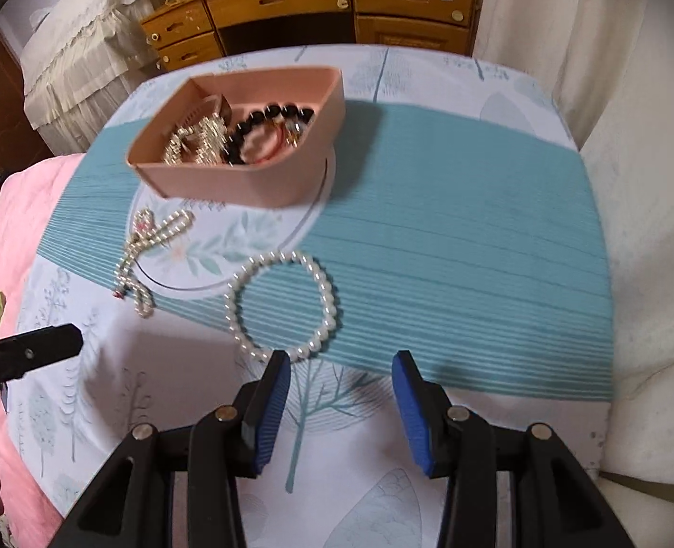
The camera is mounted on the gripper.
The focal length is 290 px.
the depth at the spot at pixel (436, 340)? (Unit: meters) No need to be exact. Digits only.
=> 0.16
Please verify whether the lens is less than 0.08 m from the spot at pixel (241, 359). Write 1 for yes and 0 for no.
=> 0
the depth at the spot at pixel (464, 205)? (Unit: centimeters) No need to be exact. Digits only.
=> 19
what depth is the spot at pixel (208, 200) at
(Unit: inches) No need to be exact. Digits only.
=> 8
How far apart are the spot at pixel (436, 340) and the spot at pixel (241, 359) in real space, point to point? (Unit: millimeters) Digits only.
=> 118
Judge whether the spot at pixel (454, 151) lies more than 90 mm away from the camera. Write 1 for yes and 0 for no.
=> 1
